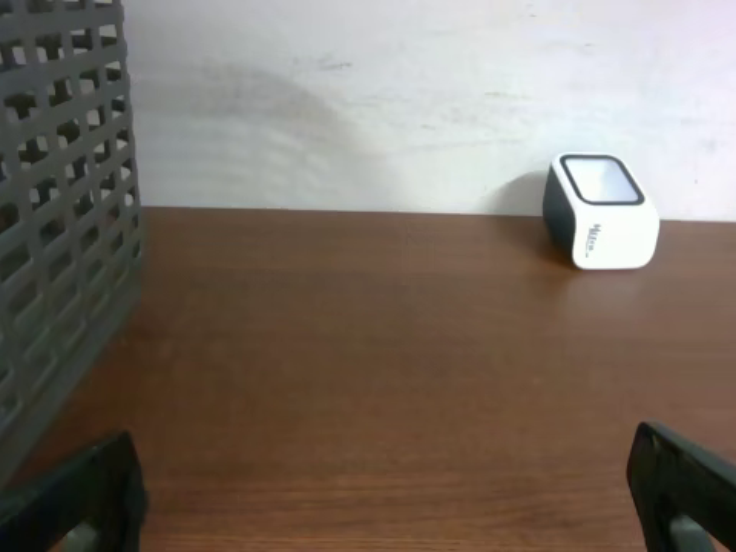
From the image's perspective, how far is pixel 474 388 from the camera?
13.96 inches

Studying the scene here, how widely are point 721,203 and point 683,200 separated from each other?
0.168 ft

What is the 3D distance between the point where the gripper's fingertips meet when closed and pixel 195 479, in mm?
234

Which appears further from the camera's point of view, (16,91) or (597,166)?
(597,166)

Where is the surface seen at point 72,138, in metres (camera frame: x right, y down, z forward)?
(-0.176, -0.082, 0.303)

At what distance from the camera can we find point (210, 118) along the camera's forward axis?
587mm

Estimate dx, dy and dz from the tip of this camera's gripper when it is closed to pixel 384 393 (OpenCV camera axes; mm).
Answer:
(9, 48, 255)

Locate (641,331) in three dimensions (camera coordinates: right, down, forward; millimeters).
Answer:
(235, 48, 415)

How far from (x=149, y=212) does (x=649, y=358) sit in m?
0.56

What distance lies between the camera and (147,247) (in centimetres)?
53.8

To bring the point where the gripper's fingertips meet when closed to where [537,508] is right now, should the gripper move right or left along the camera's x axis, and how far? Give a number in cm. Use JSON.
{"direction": "right", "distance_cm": 9.1}

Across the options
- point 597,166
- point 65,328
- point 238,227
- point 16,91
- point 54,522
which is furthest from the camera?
point 238,227

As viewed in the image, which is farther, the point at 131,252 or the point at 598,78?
the point at 598,78

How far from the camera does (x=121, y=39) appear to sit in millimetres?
349

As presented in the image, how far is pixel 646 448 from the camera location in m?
0.09

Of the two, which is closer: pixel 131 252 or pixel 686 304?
pixel 131 252

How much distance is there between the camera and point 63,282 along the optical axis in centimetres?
29.9

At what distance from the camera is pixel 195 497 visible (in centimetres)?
27.9

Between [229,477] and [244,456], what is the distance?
0.055 ft

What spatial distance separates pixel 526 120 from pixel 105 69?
0.44 metres

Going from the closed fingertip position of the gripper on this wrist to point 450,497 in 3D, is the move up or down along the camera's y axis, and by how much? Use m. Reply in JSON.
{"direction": "down", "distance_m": 0.091}

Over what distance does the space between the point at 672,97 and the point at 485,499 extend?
0.52 meters

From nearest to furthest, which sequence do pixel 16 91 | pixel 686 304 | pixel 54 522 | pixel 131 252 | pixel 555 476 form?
pixel 54 522 < pixel 16 91 < pixel 555 476 < pixel 131 252 < pixel 686 304

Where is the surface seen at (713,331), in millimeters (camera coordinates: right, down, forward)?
(300, 49, 415)

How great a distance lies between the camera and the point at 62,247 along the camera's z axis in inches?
11.55

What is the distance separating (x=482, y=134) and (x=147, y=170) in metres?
0.41

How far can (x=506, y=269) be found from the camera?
0.51 meters
